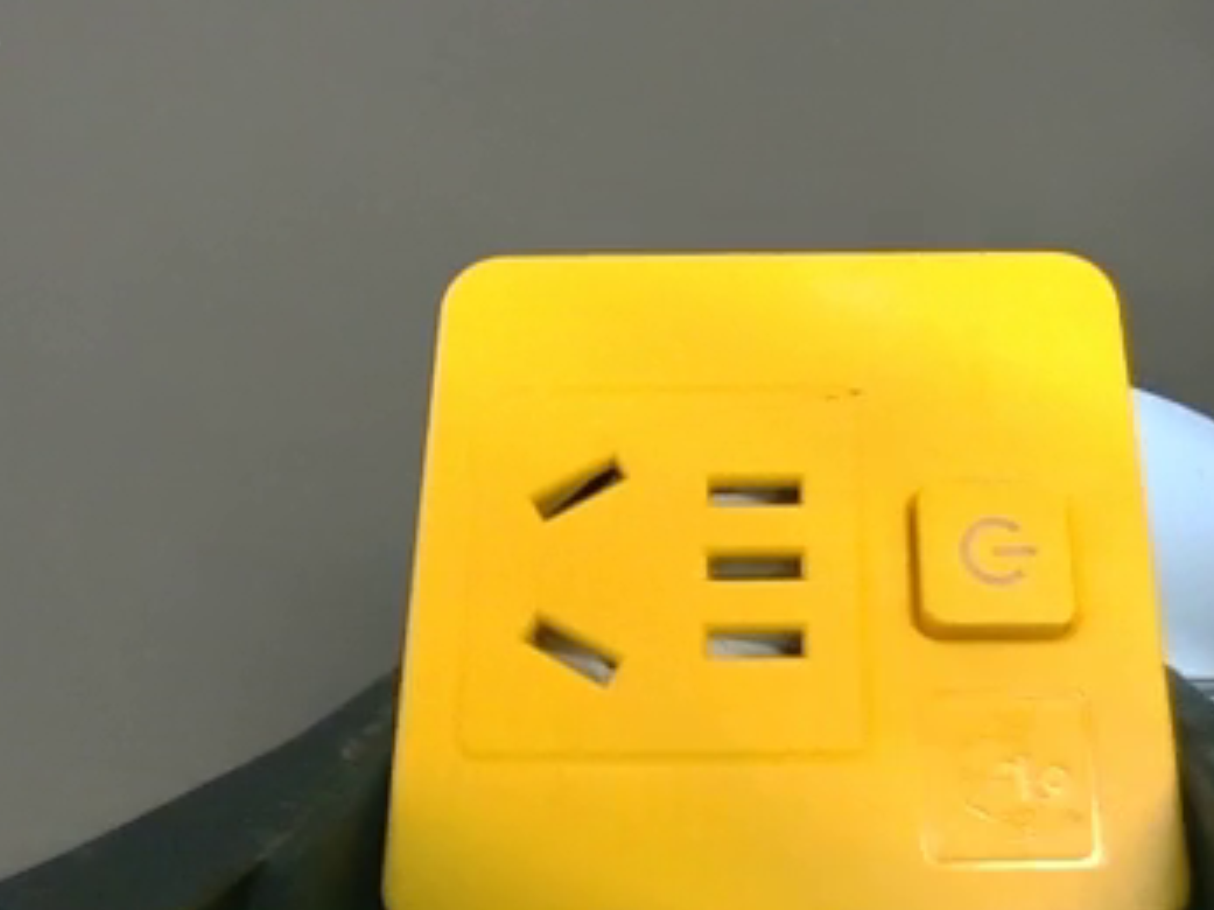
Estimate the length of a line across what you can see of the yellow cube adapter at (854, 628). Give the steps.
True size: about 5.6 cm
Edge pixels: (411, 628), (1159, 628)
Size in the image = 1159 - 411 = 748 px
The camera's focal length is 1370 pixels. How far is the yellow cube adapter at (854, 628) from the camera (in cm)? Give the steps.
Distance = focal length * true size / size in the image = 1370 * 5.6 / 748 = 10.3 cm
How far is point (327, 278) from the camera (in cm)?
21.5
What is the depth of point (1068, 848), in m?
0.097
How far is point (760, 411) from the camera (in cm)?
10.9
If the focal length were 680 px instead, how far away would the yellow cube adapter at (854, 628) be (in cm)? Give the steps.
Distance = focal length * true size / size in the image = 680 * 5.6 / 748 = 5.1 cm
